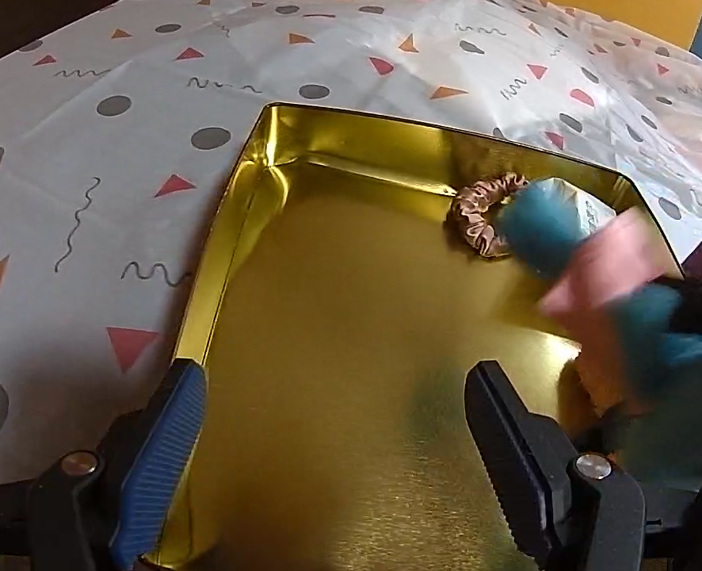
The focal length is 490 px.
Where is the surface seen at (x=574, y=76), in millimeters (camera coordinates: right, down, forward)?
(287, -258, 531)

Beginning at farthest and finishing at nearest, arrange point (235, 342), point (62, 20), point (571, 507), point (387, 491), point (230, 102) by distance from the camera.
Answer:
point (62, 20), point (230, 102), point (235, 342), point (387, 491), point (571, 507)

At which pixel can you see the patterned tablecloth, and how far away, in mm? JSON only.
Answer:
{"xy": [60, 127], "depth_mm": 331}

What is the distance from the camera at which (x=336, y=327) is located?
0.255 m

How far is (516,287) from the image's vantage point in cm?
29.5

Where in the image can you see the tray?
(243, 189)

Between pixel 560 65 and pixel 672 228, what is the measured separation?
26.9 cm

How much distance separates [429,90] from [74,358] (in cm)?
38.1

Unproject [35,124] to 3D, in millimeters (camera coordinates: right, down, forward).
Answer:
(-264, -129, 328)

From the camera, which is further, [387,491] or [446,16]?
[446,16]

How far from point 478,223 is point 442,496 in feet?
0.561

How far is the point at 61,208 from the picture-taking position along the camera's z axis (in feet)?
0.904

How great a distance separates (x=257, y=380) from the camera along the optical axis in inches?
8.98

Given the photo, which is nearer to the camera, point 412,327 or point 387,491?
point 387,491

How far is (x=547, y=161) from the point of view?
32.3 cm

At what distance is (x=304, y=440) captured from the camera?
21.3 centimetres

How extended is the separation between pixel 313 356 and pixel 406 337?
52mm

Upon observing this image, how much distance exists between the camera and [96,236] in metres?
0.267

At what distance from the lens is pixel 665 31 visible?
2.427 ft
